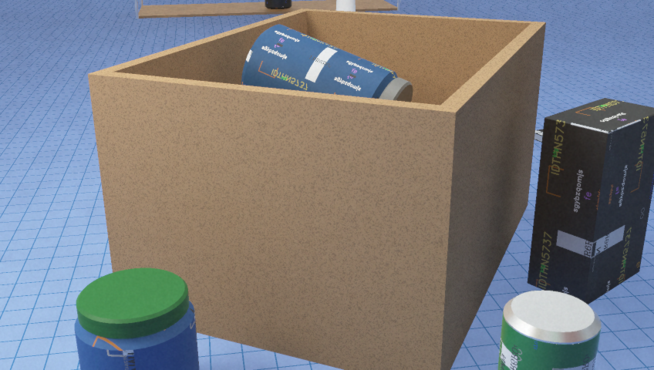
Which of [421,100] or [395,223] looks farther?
[421,100]

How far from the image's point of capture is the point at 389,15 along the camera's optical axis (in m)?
0.877

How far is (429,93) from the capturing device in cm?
89.0

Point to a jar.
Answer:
(136, 322)

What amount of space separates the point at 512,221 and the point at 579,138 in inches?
7.12

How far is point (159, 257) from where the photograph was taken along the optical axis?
0.628 metres

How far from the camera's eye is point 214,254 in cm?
60.3

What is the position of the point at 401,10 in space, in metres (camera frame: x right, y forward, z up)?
(0.247, 2.454, 0.579)

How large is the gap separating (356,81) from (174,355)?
31.4cm

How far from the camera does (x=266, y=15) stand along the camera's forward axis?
235.9cm

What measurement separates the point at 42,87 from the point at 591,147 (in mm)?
1174

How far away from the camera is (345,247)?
1.803 ft

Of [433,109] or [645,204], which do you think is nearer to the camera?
[433,109]

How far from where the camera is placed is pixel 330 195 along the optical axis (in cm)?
54.0

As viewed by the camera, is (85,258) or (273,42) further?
(85,258)

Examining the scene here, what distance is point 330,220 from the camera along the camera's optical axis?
21.52 inches

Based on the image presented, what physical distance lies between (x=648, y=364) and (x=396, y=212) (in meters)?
0.254

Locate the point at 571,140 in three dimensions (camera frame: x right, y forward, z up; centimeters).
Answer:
(21.2, 64.3, 3.9)
